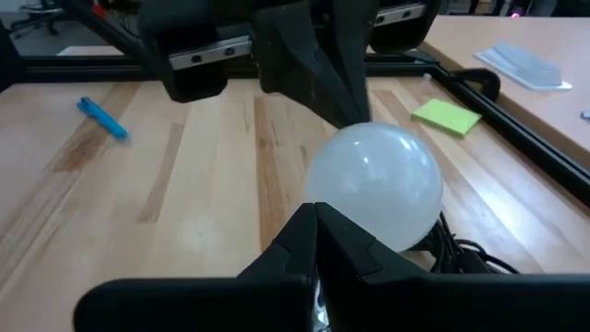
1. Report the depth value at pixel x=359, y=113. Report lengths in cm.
16.2 cm
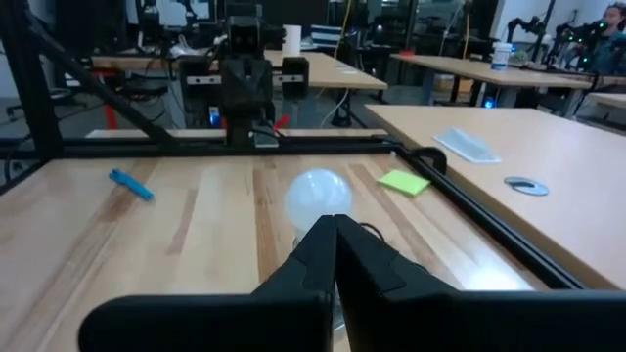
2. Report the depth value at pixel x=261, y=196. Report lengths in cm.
52.3 cm
